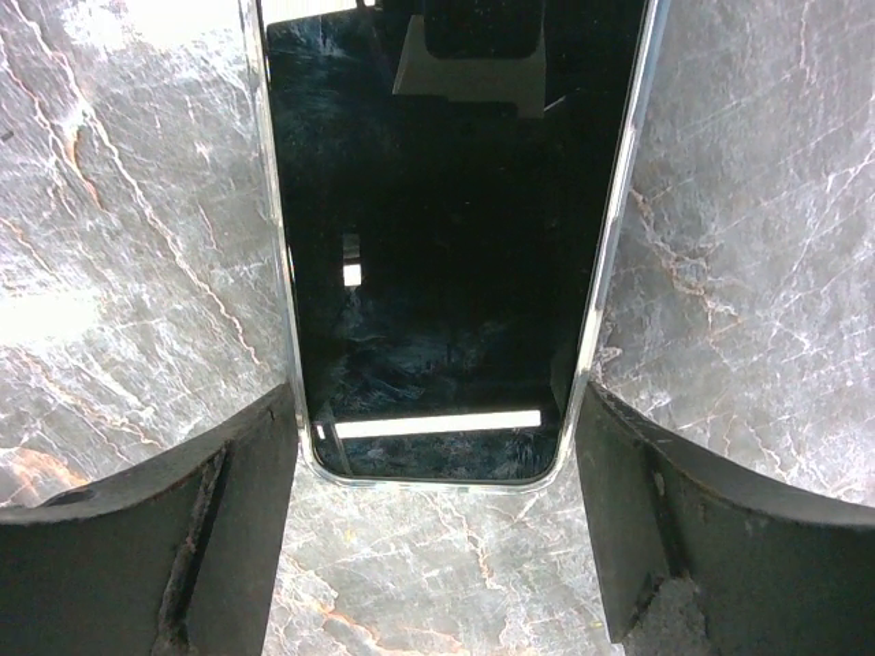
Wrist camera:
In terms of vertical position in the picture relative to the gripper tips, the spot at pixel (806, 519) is further down.
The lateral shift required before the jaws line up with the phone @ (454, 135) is 0.4cm to the right.
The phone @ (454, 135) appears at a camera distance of 11.0cm.
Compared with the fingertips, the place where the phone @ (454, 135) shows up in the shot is higher.
